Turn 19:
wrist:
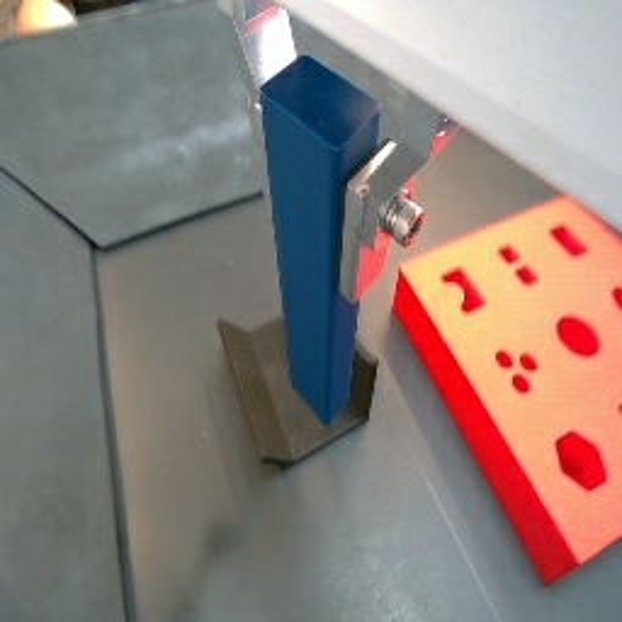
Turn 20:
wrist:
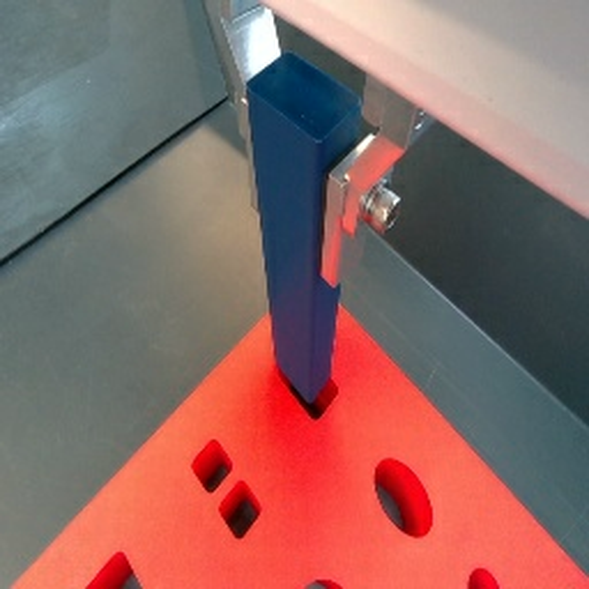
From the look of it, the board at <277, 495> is 20.3cm from the camera.
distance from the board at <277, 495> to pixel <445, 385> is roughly 16.4cm
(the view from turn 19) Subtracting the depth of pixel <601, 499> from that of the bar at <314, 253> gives -12.9cm.
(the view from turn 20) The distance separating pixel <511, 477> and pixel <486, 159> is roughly 17.9cm.
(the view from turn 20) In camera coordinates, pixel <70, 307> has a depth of 30.0cm.
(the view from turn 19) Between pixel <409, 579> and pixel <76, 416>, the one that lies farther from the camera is pixel <76, 416>.
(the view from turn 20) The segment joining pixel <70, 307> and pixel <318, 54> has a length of 27.5cm.
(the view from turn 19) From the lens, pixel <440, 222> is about 49.4cm away.
